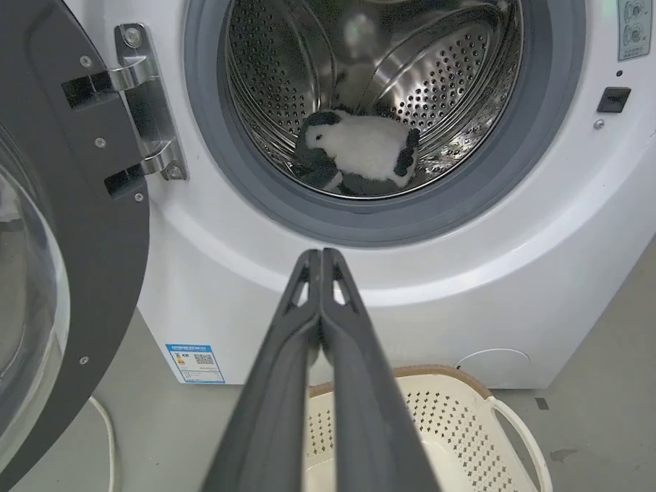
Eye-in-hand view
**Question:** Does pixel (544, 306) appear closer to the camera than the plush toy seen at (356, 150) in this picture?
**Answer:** Yes

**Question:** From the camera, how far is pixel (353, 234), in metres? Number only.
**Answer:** 0.423

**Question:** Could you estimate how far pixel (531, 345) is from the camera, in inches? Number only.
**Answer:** 19.7

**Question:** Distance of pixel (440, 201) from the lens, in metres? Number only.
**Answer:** 0.413

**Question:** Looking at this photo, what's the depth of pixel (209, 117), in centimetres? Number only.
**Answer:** 35.2

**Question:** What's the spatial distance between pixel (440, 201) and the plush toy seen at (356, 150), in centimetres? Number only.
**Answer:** 25.1

